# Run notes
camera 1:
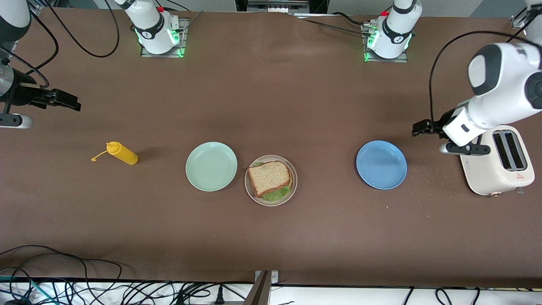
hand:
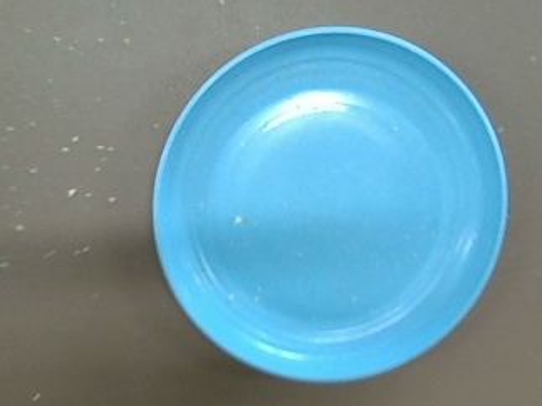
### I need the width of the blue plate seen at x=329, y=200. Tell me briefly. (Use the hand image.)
Something like 19.9 cm.

